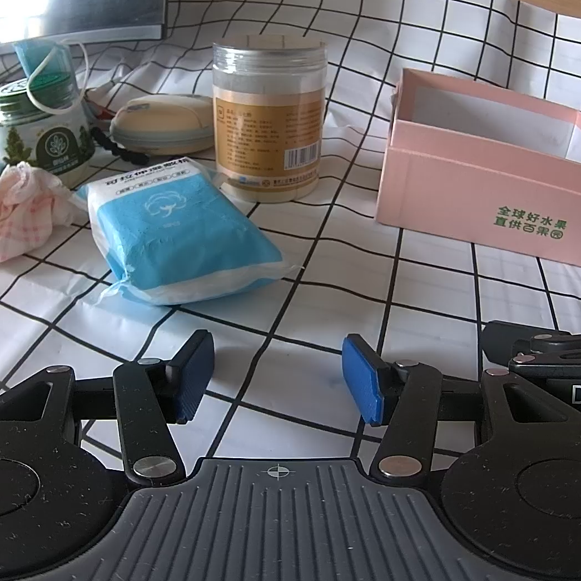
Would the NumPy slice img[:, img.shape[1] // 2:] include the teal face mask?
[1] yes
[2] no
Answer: [2]
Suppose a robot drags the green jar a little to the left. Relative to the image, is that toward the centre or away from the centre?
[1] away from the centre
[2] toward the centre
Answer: [1]
